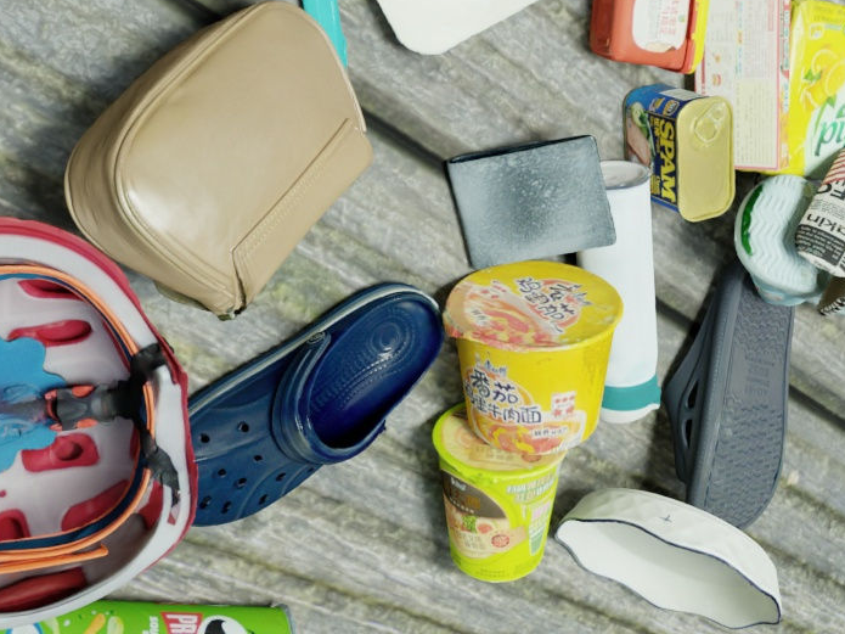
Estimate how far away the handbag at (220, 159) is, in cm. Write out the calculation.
Opposite edges: (321, 27), (121, 264)
Real size ≈ 20.1 cm
Size in the image = sqrt((321 - 121)^2 + (264 - 27)^2) = 310 px
Focal length ≈ 1120 px
Depth = focal length * real size / size in the image = 1120 * 20.1 / 310 = 72.6 cm
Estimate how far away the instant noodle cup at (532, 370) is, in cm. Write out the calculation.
Opposite edges: (532, 261), (532, 457)
Real size ≈ 15.6 cm
Size in the image = 457 - 261 = 196 px
Depth = focal length * real size / size in the image = 1120 * 15.6 / 196 = 89.1 cm
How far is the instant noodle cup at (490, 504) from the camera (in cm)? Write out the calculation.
Opposite edges: (462, 403), (462, 571)
Real size ≈ 13.9 cm
Size in the image = 571 - 403 = 168 px
Depth = focal length * real size / size in the image = 1120 * 13.9 / 168 = 92.7 cm
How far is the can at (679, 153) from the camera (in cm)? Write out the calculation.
Opposite edges: (686, 90), (687, 221)
Real size ≈ 10.9 cm
Size in the image = sqrt((687 - 686)^2 + (221 - 90)^2) = 131 px
Depth = focal length * real size / size in the image = 1120 * 10.9 / 131 = 93.2 cm
